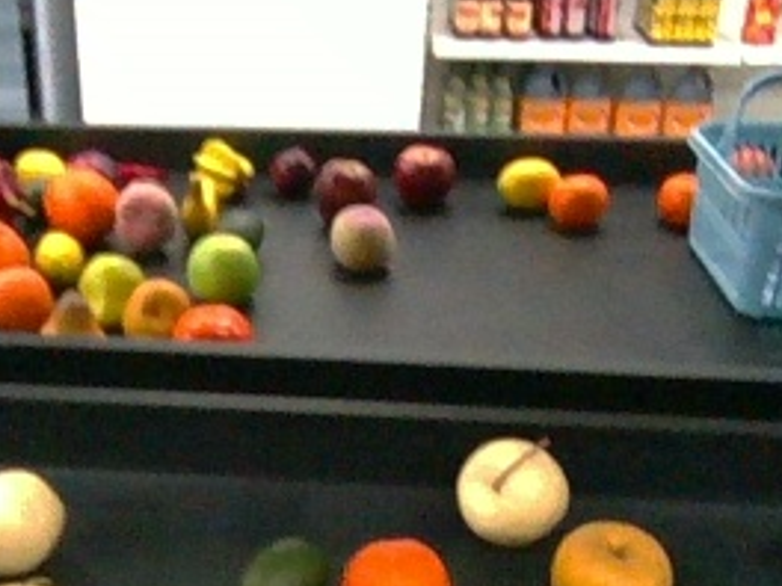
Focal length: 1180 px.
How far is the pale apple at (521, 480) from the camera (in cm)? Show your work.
Real size ≈ 8.8 cm
Edge pixels: (472, 531), (549, 453)
Size in the image = √((549 - 472)² + (531 - 453)²) = 110 px
Depth = focal length · real size / size in the image = 1180 · 8.8 / 110 = 94.4 cm
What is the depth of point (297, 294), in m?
1.429
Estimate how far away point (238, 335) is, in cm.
121.0
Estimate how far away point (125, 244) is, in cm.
150.1
